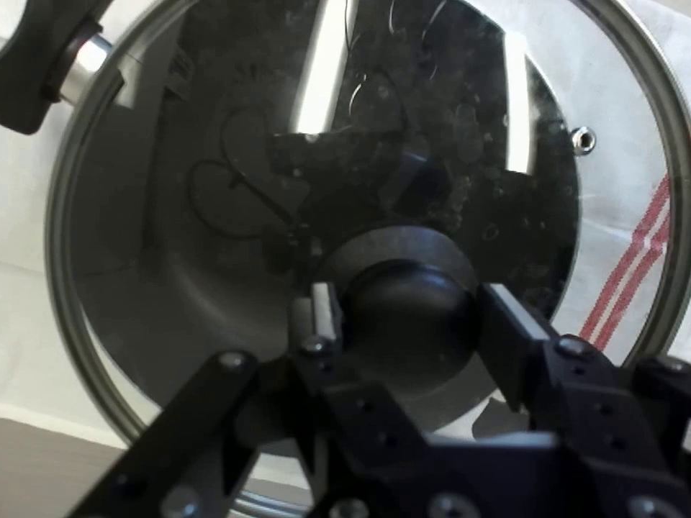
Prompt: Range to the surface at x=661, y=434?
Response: 12.1 cm

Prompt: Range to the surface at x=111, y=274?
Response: 20.3 cm

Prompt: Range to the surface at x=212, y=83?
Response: 18.7 cm

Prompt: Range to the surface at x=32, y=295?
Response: 36.1 cm

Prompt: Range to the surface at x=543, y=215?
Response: 21.1 cm

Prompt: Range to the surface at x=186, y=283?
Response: 20.6 cm

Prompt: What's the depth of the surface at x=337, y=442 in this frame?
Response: 9.3 cm

